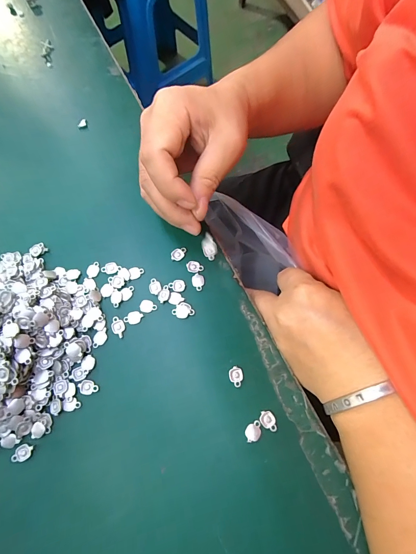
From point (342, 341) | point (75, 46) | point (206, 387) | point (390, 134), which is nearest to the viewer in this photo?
point (390, 134)

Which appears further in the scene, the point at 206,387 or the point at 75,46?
the point at 75,46

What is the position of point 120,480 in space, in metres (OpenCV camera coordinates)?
(-0.059, 0.138, 0.189)

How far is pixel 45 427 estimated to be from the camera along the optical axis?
0.639ft

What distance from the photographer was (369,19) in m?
0.195

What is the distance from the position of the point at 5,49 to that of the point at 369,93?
0.386 m

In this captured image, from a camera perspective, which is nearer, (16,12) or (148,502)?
(148,502)

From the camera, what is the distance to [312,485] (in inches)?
7.44

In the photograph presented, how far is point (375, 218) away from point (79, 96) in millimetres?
309

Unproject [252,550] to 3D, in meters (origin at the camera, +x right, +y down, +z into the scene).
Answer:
(0.028, 0.170, 0.177)

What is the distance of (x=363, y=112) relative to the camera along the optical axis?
0.168 metres

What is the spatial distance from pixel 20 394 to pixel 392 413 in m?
0.236

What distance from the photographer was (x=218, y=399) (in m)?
0.204

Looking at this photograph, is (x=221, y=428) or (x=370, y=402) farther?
(x=221, y=428)

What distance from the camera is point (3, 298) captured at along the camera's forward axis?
20.3 cm

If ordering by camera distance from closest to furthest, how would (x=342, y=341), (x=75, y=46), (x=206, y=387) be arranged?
(x=342, y=341), (x=206, y=387), (x=75, y=46)

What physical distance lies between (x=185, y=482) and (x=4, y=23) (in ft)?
1.662

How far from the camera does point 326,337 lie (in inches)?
7.34

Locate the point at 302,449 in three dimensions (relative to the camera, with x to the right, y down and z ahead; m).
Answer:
(0.064, 0.118, 0.196)

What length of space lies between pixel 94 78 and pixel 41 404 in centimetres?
32.4

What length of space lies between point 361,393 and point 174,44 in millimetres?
1605

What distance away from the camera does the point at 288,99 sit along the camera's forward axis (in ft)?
0.836

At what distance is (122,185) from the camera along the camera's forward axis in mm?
270
